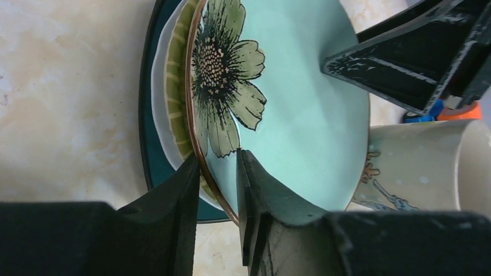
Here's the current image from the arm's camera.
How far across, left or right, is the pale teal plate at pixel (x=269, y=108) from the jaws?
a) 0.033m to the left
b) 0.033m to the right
b
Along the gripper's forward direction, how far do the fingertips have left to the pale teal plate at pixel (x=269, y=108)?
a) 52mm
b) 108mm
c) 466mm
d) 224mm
a
